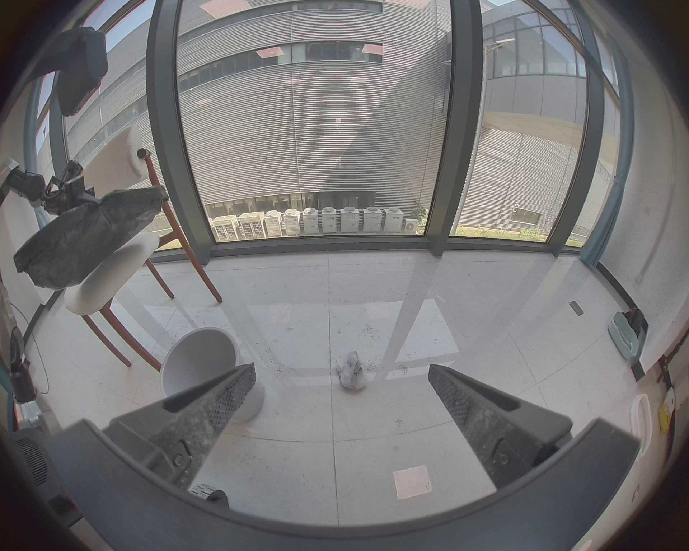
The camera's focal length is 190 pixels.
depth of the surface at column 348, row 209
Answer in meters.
1.059
